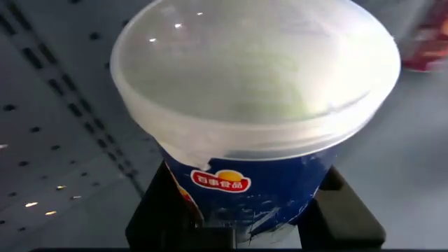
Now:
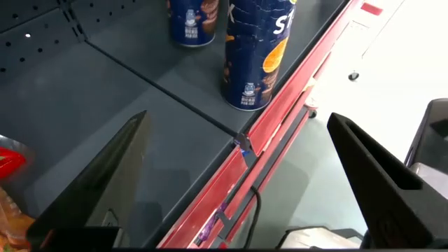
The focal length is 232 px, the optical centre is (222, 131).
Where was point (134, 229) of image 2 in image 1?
out of view
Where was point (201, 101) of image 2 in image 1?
out of view
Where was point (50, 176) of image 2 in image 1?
out of view
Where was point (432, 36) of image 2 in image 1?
out of view
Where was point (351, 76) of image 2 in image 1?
out of view
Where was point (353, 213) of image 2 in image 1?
out of view
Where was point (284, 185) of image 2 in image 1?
out of view
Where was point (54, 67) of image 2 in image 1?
[83, 221]
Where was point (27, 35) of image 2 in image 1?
[59, 185]
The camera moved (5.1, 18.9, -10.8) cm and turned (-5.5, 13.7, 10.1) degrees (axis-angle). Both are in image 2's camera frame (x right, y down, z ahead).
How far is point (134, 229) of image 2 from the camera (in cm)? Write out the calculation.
Same point in image 1: out of view, so can't triangulate
Depth by eye ≈ 21.6 cm
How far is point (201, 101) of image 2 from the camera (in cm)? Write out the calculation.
Same point in image 1: out of view, so can't triangulate
Depth by eye ≈ 30.3 cm
